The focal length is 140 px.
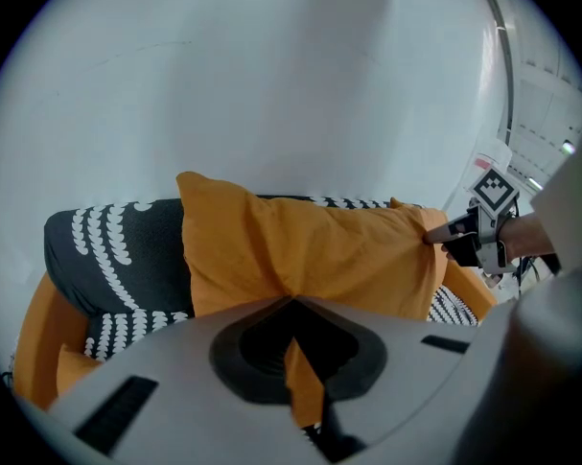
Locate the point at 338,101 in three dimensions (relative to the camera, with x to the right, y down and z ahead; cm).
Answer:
(9.6, -26.1, 21.7)

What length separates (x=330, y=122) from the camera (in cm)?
24.4

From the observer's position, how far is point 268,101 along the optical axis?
192 mm

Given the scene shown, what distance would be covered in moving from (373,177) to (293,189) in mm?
248

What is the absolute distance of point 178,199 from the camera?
0.763 feet

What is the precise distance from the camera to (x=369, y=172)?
35.6cm

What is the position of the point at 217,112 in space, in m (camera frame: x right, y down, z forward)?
(-0.122, -0.197, 0.179)

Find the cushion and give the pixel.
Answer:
(309,255)

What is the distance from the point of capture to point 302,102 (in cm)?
20.6

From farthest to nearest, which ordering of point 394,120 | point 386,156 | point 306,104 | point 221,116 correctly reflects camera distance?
point 386,156 > point 394,120 > point 306,104 > point 221,116

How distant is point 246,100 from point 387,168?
411mm

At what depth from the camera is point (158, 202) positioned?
21.2 centimetres

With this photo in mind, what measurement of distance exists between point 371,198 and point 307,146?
28.8cm

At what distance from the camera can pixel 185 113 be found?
16.1cm

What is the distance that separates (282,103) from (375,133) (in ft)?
0.79

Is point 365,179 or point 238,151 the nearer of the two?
point 238,151

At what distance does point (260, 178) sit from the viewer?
282mm
